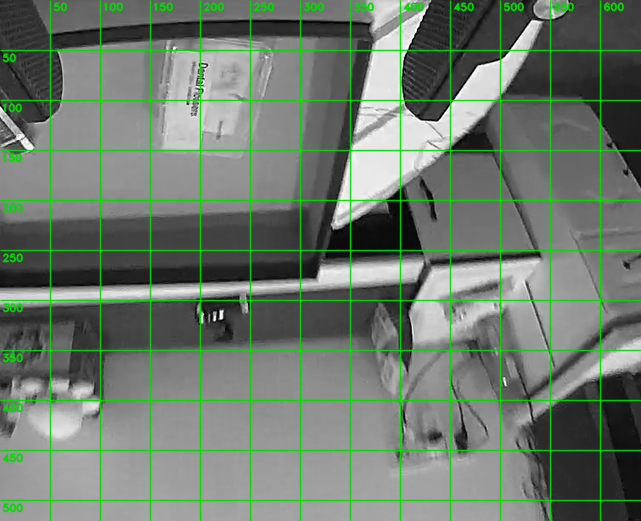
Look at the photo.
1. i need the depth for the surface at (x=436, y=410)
1.35 m
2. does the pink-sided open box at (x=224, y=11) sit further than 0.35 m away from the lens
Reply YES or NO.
NO
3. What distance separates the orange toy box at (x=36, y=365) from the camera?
1.09 m
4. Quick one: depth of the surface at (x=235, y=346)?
1.41 m
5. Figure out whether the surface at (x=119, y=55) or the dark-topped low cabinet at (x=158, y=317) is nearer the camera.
the surface at (x=119, y=55)
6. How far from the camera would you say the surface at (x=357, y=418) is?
1.33 m
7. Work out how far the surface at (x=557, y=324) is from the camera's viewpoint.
1.13 m
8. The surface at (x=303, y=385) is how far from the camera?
1.37 m
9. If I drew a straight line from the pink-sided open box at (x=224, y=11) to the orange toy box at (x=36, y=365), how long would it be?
1.12 m
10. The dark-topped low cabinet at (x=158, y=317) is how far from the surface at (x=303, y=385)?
0.43 m
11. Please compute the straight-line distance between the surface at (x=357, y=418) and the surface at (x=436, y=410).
0.22 m
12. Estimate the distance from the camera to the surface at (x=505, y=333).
1.36 m
